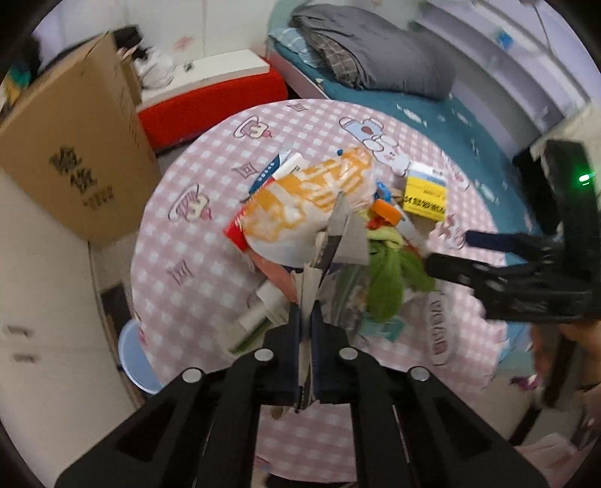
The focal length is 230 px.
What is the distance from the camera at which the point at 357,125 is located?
0.333 metres

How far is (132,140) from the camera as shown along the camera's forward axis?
551mm

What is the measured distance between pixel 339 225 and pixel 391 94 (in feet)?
3.835

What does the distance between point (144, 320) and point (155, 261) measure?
6.5cm

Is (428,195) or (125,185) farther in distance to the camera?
(125,185)

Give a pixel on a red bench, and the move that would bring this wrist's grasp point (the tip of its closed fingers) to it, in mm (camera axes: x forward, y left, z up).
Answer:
(210, 101), offset (745, 437, 748)

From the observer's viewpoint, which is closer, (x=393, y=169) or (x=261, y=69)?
(x=393, y=169)

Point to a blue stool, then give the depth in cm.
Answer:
(135,357), 57.1 cm

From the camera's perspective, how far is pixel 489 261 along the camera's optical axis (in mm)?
295

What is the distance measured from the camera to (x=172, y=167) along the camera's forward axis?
0.825 feet

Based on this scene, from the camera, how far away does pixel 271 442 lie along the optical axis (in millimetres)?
170

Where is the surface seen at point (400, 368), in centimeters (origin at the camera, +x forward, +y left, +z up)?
(21.8, -11.0, -13.2)

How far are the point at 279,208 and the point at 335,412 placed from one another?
0.202 m

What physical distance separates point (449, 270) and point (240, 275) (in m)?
0.185

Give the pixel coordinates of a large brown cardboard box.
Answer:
(75, 150)

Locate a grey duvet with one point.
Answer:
(375, 56)

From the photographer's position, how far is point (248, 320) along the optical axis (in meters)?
0.156

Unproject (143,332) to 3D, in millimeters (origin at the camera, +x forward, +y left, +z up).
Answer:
(185, 163, -83)

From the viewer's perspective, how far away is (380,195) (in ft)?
0.737

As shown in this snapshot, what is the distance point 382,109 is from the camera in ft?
2.693

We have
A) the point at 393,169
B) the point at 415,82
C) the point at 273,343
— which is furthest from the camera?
the point at 415,82
